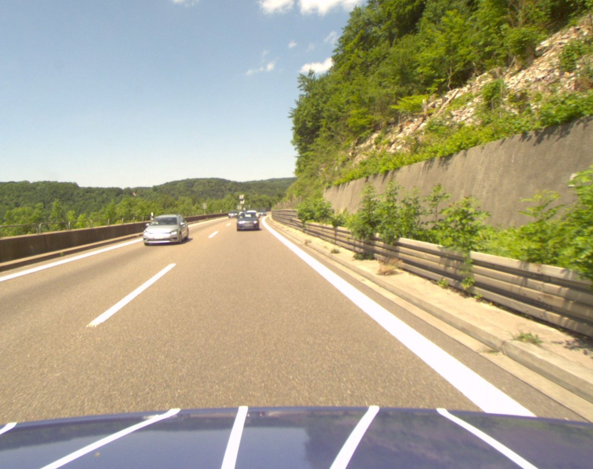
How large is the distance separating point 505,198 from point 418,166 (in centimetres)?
499

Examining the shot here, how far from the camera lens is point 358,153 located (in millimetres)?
35049

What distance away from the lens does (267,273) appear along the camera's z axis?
10.0m

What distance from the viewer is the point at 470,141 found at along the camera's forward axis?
1027cm

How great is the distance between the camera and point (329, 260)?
1201cm

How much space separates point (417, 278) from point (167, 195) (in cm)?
7489

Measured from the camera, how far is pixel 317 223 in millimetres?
19724

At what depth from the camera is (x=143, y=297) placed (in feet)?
24.4

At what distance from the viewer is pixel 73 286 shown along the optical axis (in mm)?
8644

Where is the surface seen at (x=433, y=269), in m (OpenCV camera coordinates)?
(2.28, 0.58, 7.10)

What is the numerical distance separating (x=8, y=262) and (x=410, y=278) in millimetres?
11751

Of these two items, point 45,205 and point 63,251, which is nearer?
point 63,251

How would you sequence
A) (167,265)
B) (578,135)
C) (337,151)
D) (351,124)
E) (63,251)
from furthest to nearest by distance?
(337,151), (351,124), (63,251), (167,265), (578,135)

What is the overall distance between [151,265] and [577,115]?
35.7 ft

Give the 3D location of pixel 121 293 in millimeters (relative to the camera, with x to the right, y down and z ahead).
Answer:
(-3790, 1251, 7908)

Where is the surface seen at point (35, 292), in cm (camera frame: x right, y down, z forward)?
(-584, 130, 796)

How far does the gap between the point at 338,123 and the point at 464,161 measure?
37.1 meters

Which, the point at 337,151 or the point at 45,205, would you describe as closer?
the point at 45,205

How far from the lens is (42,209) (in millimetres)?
28723

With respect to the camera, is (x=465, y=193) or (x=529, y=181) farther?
(x=465, y=193)

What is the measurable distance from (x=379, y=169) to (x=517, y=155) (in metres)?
8.69

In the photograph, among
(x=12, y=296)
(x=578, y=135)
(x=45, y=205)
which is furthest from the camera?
(x=45, y=205)

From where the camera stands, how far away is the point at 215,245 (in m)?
18.2
